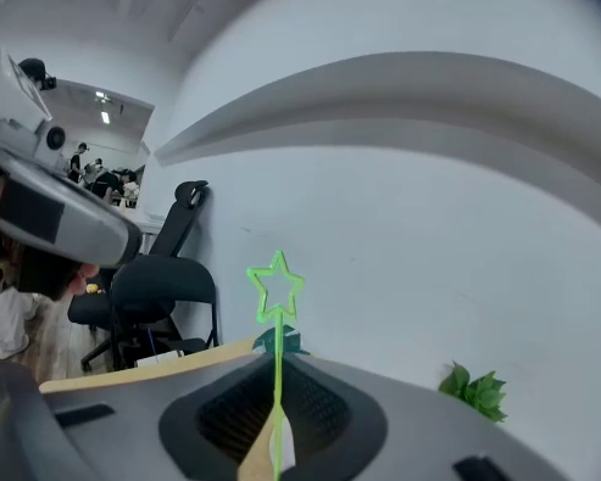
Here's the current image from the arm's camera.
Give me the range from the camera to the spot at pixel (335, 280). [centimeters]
48.7 cm
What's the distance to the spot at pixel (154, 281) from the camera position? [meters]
0.589 m
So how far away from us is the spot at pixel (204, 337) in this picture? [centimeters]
85.1 cm
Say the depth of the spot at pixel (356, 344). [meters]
0.423 m
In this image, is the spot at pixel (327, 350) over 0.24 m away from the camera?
yes
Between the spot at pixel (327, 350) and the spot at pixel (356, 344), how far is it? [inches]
3.6 in
